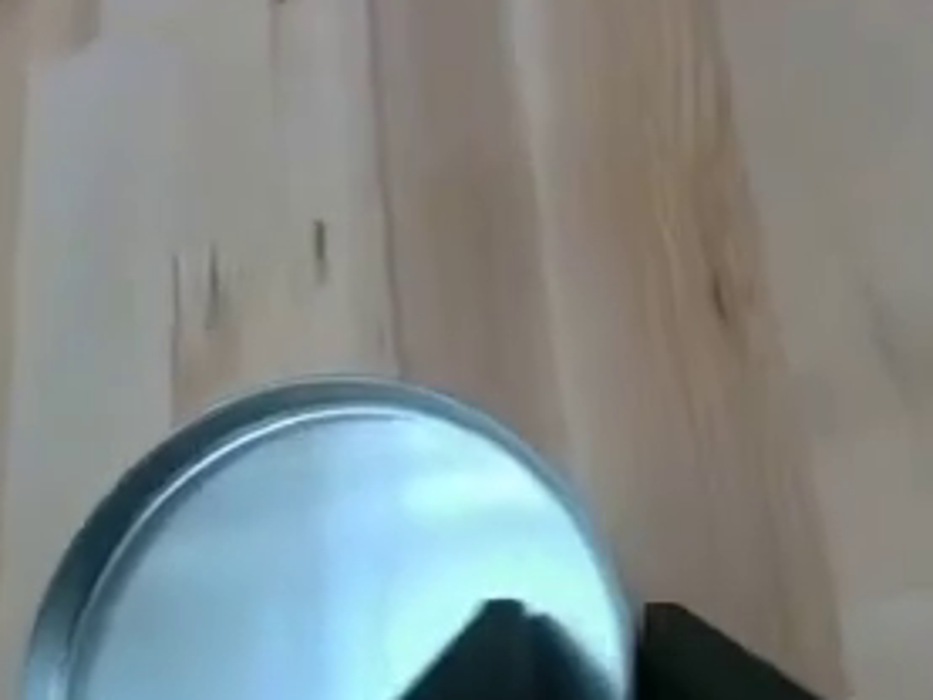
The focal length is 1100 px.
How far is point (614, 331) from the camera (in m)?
0.220
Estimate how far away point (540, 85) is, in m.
0.243
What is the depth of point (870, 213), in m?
0.212
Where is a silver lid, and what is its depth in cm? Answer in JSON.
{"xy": [294, 553], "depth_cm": 11.6}
